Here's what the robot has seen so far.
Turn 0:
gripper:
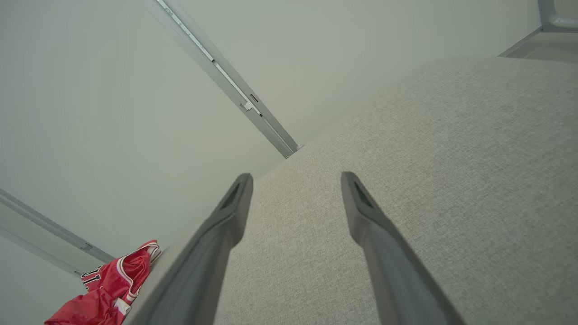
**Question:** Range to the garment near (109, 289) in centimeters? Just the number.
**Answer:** 51.8

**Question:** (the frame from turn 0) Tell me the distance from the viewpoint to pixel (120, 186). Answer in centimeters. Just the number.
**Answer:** 87.8

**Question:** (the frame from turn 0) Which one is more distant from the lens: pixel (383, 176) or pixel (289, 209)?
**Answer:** pixel (289, 209)

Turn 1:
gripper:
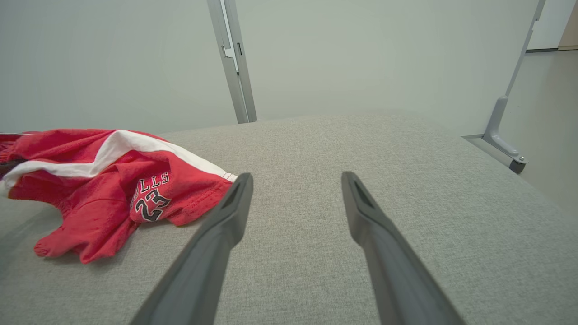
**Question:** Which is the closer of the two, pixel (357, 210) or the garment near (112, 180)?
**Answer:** pixel (357, 210)

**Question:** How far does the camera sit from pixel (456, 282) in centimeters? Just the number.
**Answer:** 17.7

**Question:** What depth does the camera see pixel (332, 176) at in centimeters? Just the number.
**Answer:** 29.5

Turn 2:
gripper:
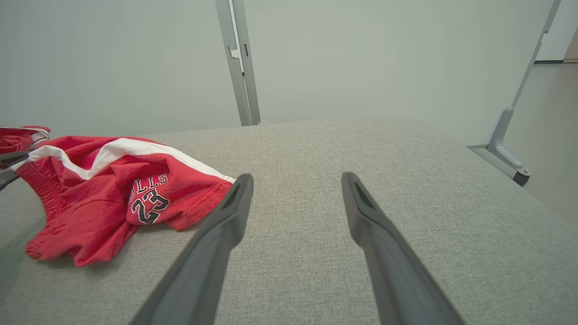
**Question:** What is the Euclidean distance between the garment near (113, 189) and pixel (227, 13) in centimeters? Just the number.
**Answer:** 62.0

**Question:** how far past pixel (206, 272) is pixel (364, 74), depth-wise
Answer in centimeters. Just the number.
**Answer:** 68.9

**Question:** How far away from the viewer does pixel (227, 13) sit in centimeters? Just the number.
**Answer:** 63.6

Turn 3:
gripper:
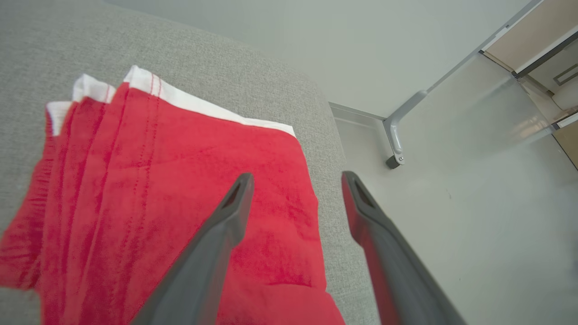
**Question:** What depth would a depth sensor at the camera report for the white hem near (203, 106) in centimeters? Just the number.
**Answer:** 19.8

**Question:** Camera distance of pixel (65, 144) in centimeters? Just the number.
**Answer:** 13.4

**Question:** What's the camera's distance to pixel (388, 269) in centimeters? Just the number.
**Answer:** 6.2

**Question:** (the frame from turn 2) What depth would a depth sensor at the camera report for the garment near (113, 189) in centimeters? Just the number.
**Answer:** 22.5

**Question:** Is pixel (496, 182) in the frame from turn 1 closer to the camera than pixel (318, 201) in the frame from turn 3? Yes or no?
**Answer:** no

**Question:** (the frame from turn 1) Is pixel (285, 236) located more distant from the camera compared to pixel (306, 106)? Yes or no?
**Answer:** no

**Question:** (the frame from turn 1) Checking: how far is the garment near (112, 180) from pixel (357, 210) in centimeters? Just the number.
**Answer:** 26.5

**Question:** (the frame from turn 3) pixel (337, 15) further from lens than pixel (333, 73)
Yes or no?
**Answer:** no

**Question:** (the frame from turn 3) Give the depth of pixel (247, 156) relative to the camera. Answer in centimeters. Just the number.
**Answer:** 19.0

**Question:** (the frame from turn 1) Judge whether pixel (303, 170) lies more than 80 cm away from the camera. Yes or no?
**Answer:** no

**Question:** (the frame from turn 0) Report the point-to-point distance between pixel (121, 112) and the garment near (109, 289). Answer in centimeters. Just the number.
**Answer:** 55.6

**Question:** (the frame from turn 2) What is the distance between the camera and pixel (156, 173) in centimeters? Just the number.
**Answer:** 25.1

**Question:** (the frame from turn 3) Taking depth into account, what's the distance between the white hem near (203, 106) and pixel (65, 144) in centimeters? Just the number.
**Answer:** 9.9

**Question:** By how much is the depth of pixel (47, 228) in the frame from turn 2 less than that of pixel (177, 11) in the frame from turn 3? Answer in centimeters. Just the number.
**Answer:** 27.5

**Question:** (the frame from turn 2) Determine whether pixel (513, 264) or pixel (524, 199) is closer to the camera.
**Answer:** pixel (513, 264)

